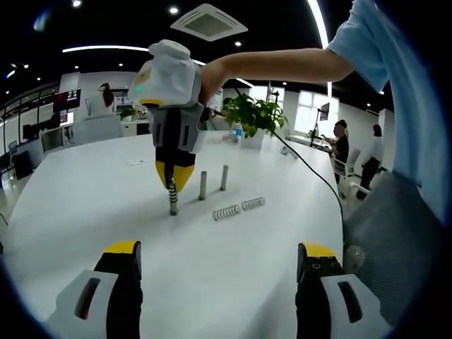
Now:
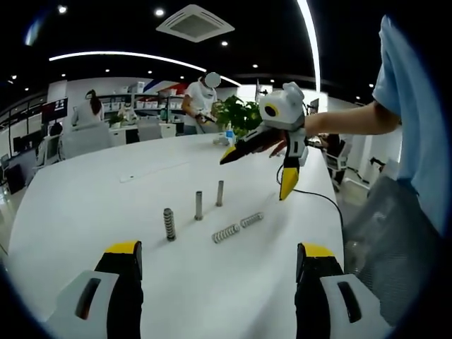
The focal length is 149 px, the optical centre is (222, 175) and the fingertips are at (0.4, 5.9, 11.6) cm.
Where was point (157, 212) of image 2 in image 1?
[162, 191]
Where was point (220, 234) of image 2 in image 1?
[221, 212]
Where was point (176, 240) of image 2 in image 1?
[178, 215]
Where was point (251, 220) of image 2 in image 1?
[252, 204]
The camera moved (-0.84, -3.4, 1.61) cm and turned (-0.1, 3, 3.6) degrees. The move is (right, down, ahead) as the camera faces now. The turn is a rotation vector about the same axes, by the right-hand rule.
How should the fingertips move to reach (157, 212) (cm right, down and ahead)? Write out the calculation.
Match in image 1: (162, 191)
Lens distortion: too large to triangulate
Estimated depth ≈ 28.2 cm
Right of the camera ≈ -13.6 cm
Down from the camera ≈ 7.7 cm
From the fingertips = (right, down, depth) - fingertips = (-13.6, 7.7, 28.2) - (0.4, 5.9, 11.6) = (-14.0, 1.8, 16.6) cm
Is that point where the fingertips would close? no
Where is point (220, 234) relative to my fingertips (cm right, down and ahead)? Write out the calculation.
Match in image 1: (221, 212)
Lens distortion: too large to triangulate
Estimated depth ≈ 23.6 cm
Right of the camera ≈ -0.3 cm
Down from the camera ≈ 9.8 cm
From the fingertips = (right, down, depth) - fingertips = (-0.3, 9.8, 23.6) - (0.4, 5.9, 11.6) = (-0.7, 3.9, 12.0) cm
Is that point where the fingertips would close? no
